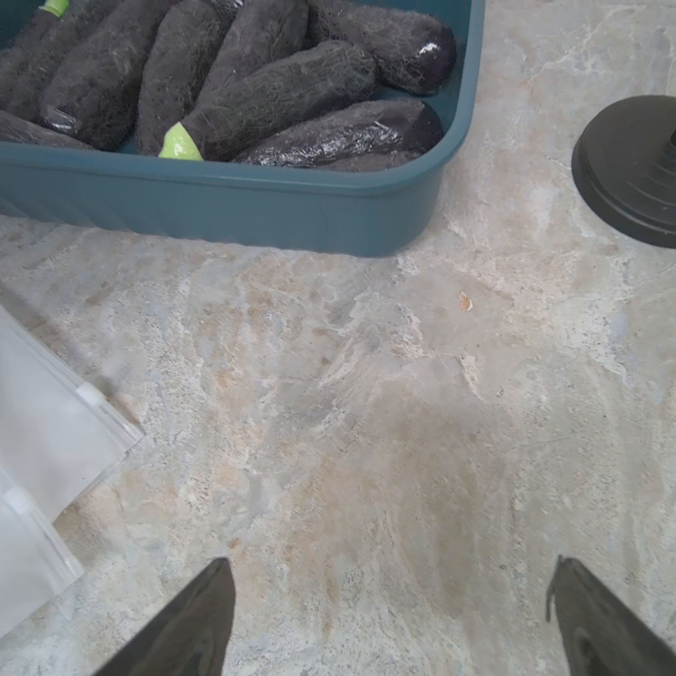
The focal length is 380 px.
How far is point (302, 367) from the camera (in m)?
0.208
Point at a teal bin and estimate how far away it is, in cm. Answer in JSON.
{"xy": [361, 214], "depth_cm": 18.1}
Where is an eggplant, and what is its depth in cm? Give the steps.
Position in the image: (377, 128)
Endpoints: (256, 144), (440, 122)
Apparent size = √((440 − 256)² + (144 − 122)²) = 185 px
True size ≈ 11.0 cm
Distance from the camera = focal length × true size ÷ apparent size = 380 × 11.0 ÷ 185 = 22.6 cm
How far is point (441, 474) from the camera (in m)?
0.185
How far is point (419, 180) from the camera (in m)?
0.164
